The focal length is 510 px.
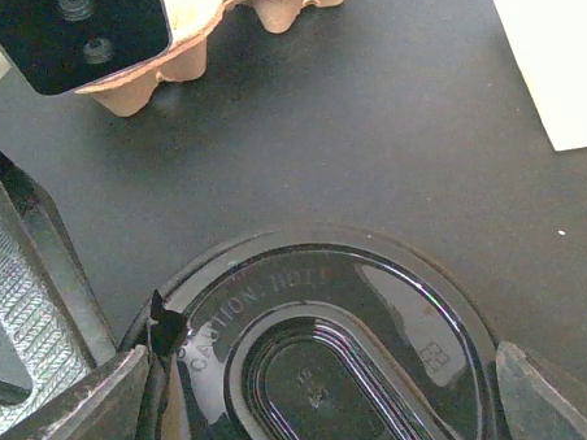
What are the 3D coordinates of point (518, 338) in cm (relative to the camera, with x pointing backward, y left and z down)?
(-20.0, -8.9, 4.7)

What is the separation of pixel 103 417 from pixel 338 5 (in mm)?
307

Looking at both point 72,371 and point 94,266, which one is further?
point 94,266

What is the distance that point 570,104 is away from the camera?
0.243m

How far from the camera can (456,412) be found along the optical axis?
0.088m

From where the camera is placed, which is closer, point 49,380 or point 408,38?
point 49,380

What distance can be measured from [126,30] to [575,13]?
0.187 meters

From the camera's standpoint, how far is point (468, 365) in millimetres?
92

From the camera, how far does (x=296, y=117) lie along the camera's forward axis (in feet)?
0.910

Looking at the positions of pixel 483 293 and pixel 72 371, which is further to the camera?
pixel 483 293

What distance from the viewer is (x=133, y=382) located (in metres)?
0.088

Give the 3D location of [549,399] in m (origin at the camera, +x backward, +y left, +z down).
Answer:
(-0.072, -0.036, 0.025)

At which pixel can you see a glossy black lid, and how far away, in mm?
(416,318), 100 mm

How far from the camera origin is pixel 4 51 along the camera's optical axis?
129 mm

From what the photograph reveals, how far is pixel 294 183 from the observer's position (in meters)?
0.253

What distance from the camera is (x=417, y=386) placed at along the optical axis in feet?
0.300

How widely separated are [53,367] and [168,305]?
23mm

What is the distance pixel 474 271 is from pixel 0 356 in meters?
0.205
